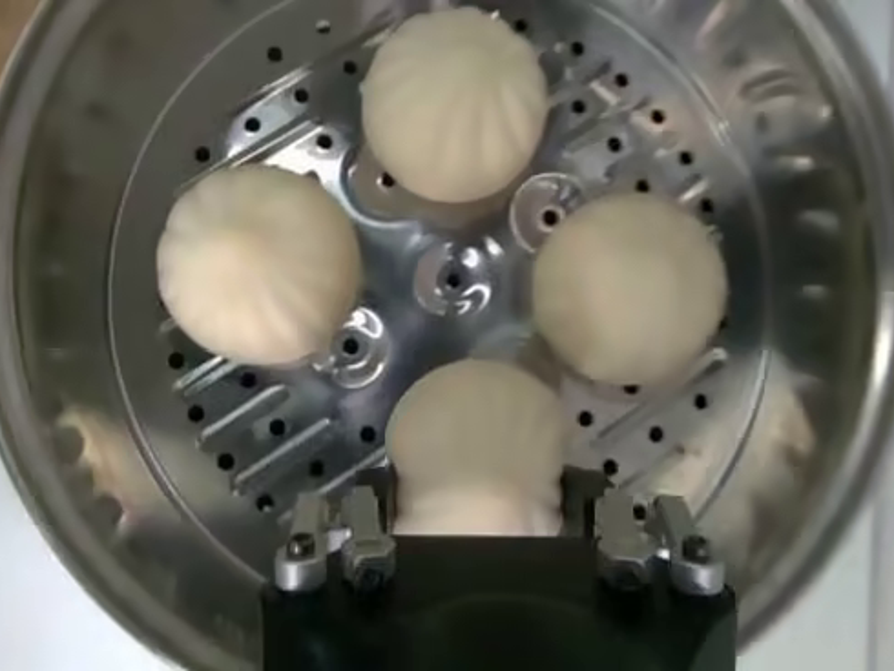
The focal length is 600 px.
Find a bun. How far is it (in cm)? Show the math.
Position in the image: (477, 438)
Edges: (389, 447), (562, 447)
Apparent size = 562 − 389 = 173 px
Actual size ≈ 6.5 cm
Depth = focal length × actual size ÷ apparent size = 600 × 6.5 ÷ 173 = 22.5 cm
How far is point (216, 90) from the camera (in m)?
0.256
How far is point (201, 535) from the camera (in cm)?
23.0
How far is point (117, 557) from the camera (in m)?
0.176
